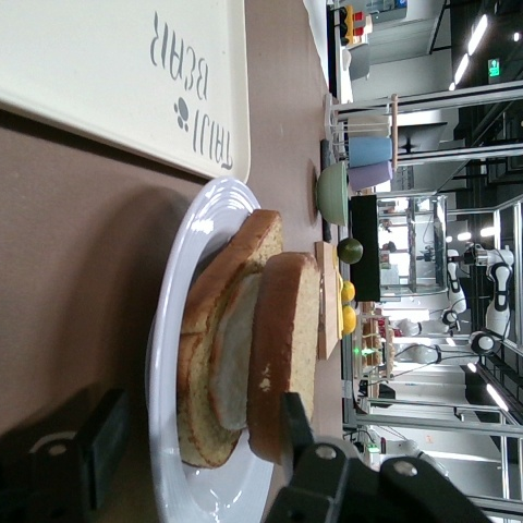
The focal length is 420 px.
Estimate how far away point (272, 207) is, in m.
0.49
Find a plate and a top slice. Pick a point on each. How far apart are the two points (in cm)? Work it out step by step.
Plate: at (169, 326), depth ≈ 16.4 cm
Top slice: at (288, 339), depth ≈ 18.5 cm
Gap in the image plane ≈ 5.0 cm
Depth gap = 18.5 − 16.4 = 2.1 cm
Total distance = √(gap in the image plane² + depth gap²) = √(5.0² + 2.1²) = 5.4 cm
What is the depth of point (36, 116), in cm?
14.0
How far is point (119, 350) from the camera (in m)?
0.19
